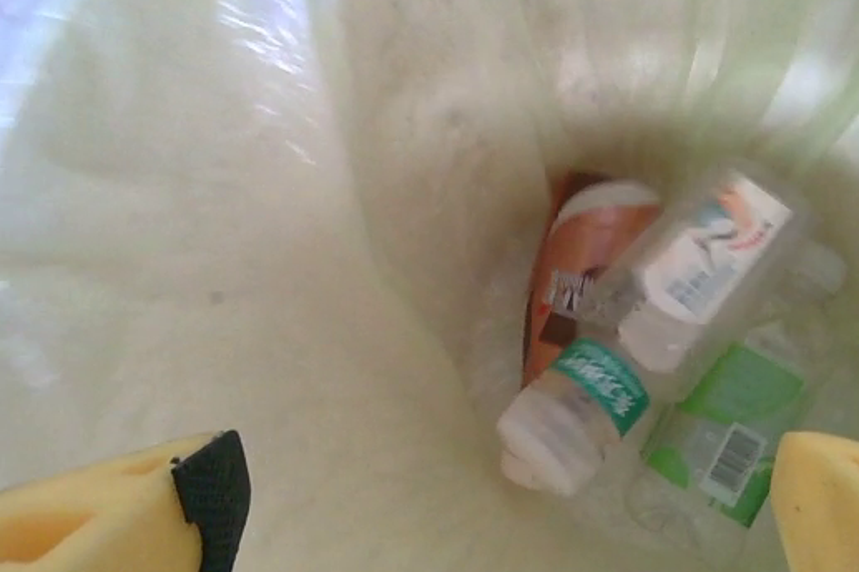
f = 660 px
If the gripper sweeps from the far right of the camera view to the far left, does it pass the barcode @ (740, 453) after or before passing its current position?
before

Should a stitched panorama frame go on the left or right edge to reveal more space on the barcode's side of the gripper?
right

